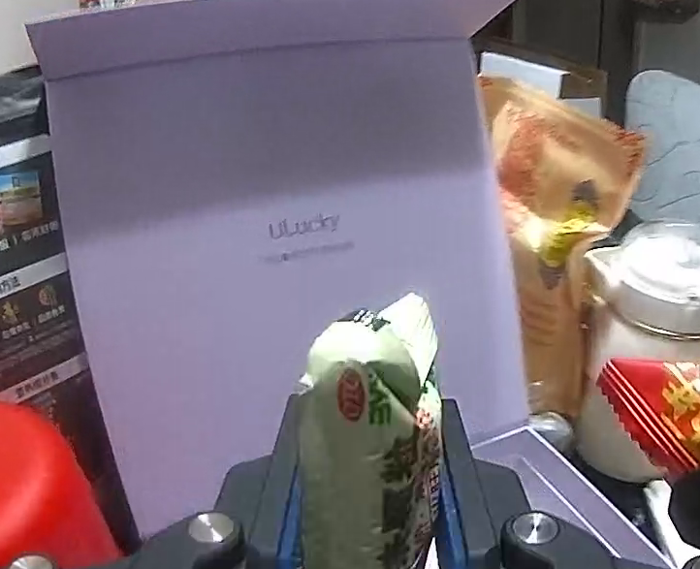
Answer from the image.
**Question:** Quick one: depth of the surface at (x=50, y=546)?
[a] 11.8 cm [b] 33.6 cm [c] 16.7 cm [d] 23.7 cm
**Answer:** [c] 16.7 cm

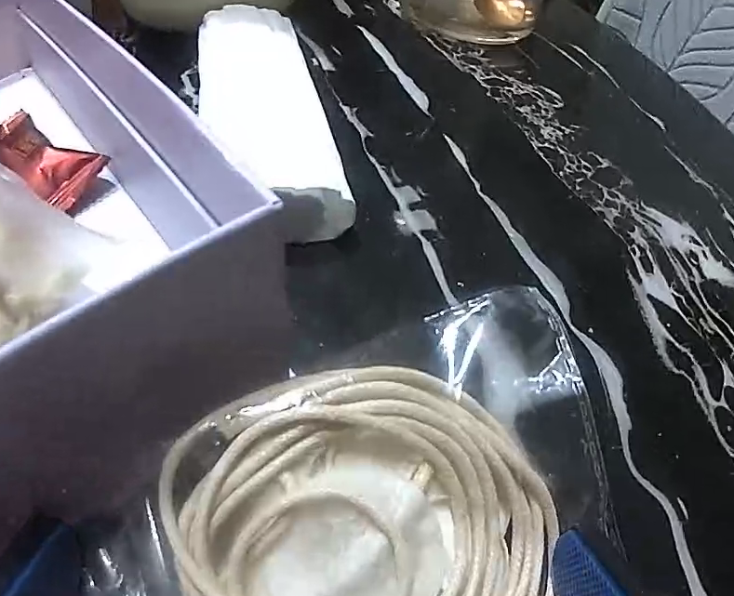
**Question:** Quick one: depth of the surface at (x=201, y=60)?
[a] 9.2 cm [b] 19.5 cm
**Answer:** [b] 19.5 cm

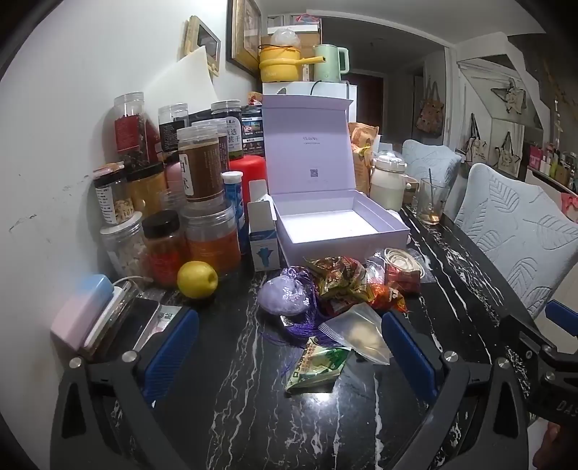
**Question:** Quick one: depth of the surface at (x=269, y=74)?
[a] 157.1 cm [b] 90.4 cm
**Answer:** [b] 90.4 cm

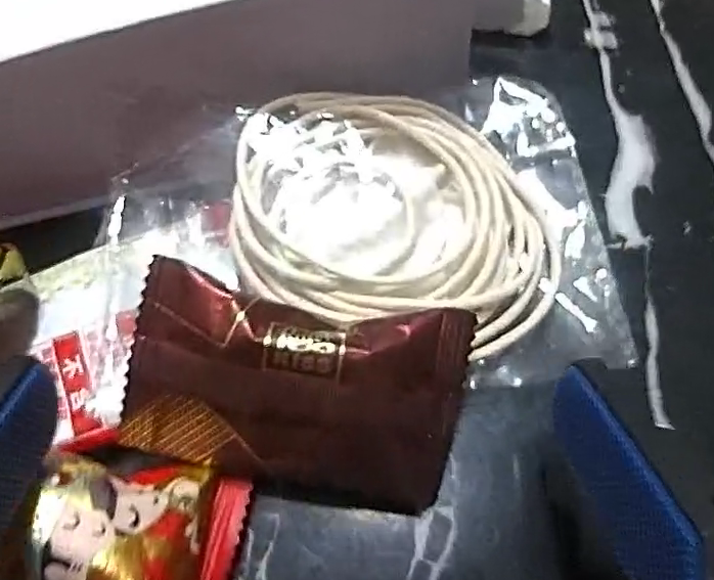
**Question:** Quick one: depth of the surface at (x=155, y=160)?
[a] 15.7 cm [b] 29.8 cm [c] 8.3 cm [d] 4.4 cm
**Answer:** [a] 15.7 cm

